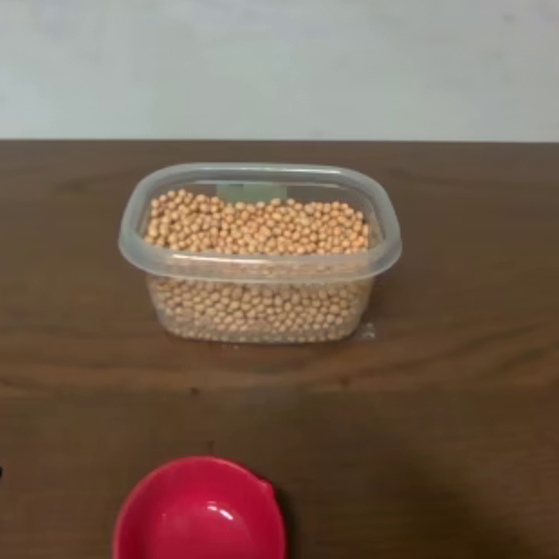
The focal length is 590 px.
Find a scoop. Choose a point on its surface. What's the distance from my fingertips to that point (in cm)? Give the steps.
Where the fingertips would meet: pixel (265, 446), depth ≈ 9.5 cm
Scoop: pixel (197, 513), depth ≈ 23.8 cm
Forward = object depth - fingertip depth = 23.8 - 9.5 = 14.3 cm
Right of the fingertips ≈ -2.8 cm
Down from the fingertips ≈ 8.0 cm
Distance = √(forward² + right² + down²) = √(14.3² + (-2.8)² + 8.0²) = 16.6 cm
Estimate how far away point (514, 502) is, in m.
0.27
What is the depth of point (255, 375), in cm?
33.1
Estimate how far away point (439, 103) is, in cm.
60.9
